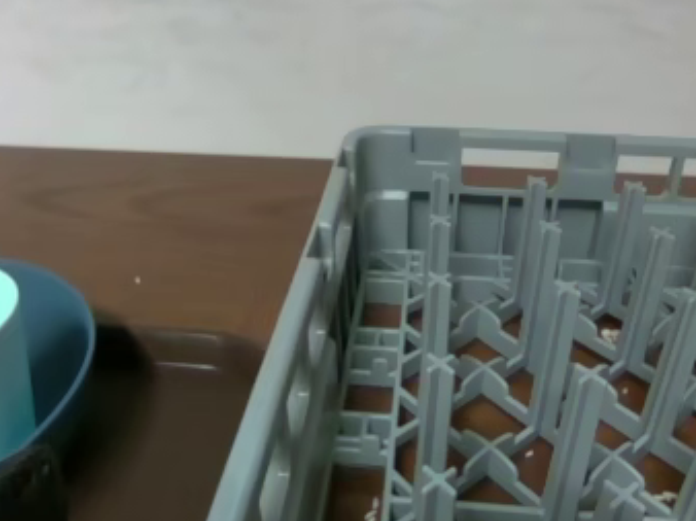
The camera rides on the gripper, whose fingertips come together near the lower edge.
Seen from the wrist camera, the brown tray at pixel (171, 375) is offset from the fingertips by 0.111 m left.
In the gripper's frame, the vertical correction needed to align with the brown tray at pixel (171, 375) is 0.138 m down.
